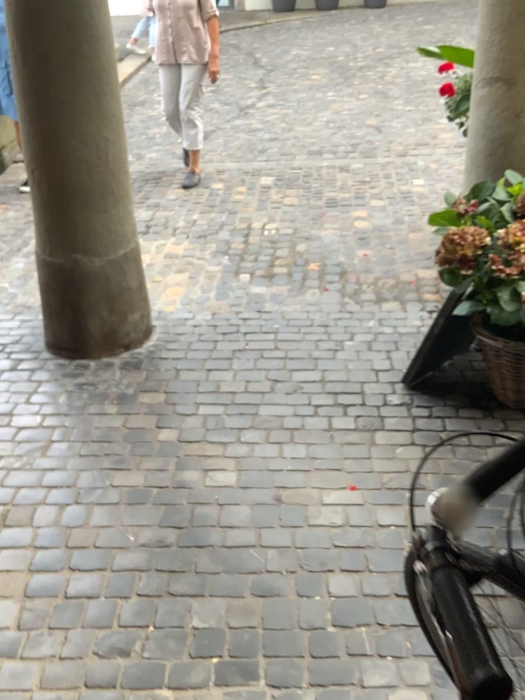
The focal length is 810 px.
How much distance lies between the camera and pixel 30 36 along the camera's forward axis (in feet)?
9.14

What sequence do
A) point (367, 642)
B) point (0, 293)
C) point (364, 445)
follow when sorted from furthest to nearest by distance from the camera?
1. point (0, 293)
2. point (364, 445)
3. point (367, 642)

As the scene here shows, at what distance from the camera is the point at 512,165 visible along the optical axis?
2889 mm

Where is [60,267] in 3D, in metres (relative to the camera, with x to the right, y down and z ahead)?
(-0.79, -0.32, 3.19)

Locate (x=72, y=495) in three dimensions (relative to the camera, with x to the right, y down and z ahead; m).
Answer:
(-0.57, 0.44, 2.46)

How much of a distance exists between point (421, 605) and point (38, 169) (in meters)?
2.61

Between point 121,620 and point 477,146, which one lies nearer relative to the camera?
point 121,620

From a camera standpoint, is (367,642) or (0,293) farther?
(0,293)

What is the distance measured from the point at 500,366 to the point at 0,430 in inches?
68.2

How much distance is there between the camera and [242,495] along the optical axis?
243 centimetres

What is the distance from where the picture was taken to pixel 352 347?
3.31 meters

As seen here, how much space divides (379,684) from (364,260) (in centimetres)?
272

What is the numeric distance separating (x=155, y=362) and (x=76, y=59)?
118cm

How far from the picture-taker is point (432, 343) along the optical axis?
294 cm

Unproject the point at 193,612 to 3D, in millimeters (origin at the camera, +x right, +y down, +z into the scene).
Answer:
(-169, 643, 2004)

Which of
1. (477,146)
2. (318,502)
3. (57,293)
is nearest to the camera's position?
(318,502)

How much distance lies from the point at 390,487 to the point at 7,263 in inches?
112

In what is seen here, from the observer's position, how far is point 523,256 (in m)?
2.46

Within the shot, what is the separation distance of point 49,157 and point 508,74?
1.66 m

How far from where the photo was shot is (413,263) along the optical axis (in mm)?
4162

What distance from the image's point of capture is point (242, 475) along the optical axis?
2523 millimetres

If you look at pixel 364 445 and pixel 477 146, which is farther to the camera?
pixel 477 146

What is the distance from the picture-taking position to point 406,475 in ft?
8.06
